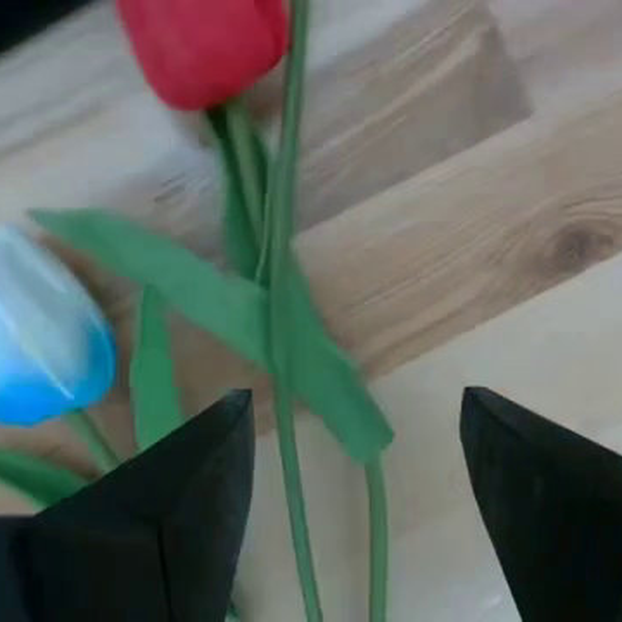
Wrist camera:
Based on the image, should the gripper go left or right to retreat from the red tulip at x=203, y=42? Right
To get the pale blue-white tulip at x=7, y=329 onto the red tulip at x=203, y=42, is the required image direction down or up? Up
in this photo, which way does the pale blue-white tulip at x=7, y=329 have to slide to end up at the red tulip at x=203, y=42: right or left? Right
